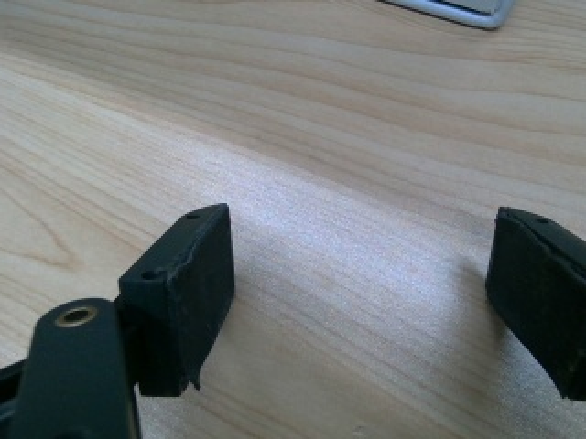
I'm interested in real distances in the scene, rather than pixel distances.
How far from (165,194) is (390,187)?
67mm

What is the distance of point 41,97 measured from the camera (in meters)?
0.145

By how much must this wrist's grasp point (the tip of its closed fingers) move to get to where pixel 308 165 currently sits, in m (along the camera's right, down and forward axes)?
(-0.014, -0.023, 0.013)

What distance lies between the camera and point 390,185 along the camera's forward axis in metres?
0.118

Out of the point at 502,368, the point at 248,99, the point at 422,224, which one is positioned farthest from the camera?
the point at 248,99

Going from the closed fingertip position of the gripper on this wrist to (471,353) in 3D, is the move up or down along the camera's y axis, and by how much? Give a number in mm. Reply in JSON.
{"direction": "down", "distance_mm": 26}

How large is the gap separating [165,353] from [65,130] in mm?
102

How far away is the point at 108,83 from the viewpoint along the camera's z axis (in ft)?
0.482

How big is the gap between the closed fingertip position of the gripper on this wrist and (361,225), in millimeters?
5

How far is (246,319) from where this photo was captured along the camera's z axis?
0.336ft

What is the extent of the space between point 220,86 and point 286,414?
0.107 meters

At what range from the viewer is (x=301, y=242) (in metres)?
0.111

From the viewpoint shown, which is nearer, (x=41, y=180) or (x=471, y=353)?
(x=471, y=353)

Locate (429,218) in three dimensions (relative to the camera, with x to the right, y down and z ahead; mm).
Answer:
(39, 0, 112)

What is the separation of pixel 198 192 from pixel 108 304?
58 mm

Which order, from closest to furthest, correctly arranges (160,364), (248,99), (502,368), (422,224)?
(160,364) → (502,368) → (422,224) → (248,99)

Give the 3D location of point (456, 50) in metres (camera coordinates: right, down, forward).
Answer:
(0.062, -0.064, 0.144)

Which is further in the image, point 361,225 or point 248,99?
point 248,99

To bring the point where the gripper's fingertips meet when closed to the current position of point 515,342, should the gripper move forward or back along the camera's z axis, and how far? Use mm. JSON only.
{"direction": "back", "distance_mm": 17}

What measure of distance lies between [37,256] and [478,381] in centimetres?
12.0

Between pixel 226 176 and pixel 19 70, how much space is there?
0.306 feet

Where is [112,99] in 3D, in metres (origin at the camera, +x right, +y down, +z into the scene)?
(-0.062, -0.041, 0.143)

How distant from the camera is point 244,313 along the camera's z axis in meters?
0.103

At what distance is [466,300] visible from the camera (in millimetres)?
100

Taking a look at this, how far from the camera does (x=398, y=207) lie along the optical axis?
114 millimetres

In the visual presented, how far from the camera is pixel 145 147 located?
13.2 cm

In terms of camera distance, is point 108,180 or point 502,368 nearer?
point 502,368
